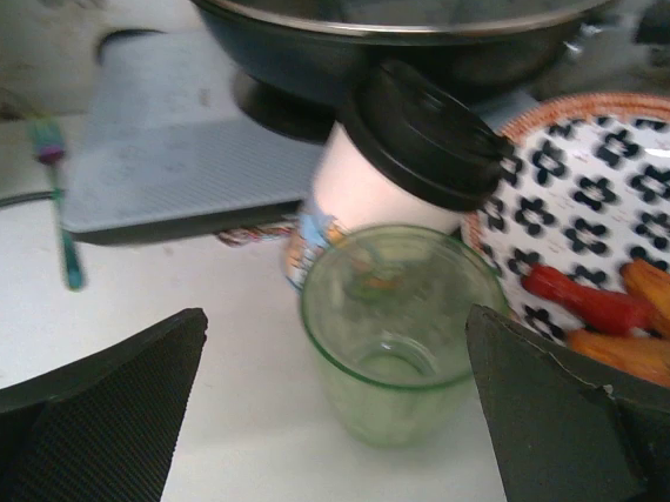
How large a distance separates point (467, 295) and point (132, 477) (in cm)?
15.1

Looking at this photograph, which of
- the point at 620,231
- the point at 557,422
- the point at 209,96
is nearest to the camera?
the point at 557,422

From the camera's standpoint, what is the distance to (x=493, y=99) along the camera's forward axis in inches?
11.40

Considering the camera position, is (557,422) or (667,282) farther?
(667,282)

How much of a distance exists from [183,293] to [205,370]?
0.061 meters

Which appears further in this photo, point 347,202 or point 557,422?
point 347,202

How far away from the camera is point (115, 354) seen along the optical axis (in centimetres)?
10.3

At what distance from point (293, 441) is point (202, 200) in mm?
154

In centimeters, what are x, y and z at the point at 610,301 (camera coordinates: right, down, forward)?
(14.2, 2.6, 23.5)

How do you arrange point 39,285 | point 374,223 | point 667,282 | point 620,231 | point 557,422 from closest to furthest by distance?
point 557,422 → point 374,223 → point 667,282 → point 620,231 → point 39,285

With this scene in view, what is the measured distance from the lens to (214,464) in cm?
22.7

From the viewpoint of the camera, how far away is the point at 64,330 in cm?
28.2

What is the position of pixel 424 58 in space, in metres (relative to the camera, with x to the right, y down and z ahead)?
(0.046, -0.098, 0.237)

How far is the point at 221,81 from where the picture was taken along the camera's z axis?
39.1 cm

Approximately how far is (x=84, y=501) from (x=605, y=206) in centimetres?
30.8

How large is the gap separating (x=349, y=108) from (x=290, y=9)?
0.184 meters

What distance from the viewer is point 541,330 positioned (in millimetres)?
237

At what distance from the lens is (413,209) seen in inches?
8.05

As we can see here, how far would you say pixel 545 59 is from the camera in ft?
0.875

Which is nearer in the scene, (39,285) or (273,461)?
(273,461)

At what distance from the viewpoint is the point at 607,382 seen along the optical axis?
83 millimetres

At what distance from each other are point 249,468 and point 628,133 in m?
0.302

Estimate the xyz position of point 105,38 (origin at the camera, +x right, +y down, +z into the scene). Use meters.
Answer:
(-0.222, -0.206, 0.449)
